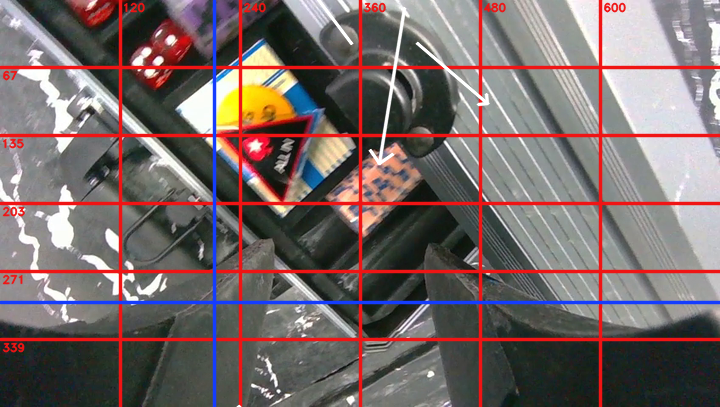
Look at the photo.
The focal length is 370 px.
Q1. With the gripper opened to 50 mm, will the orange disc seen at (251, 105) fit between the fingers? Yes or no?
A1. yes

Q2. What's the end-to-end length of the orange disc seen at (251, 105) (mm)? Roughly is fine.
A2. about 41 mm

